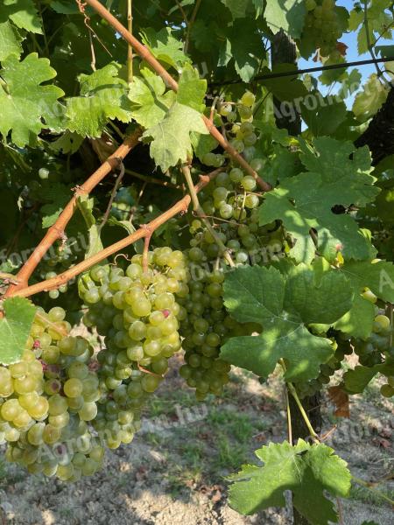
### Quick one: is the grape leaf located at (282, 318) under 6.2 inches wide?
Yes

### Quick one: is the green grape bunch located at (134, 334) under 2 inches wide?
No

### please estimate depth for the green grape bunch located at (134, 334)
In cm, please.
68.2 centimetres

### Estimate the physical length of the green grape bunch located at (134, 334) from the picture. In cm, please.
18.7 centimetres

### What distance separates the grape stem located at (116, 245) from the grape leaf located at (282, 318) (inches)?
6.6 inches

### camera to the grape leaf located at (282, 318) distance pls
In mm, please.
706 millimetres

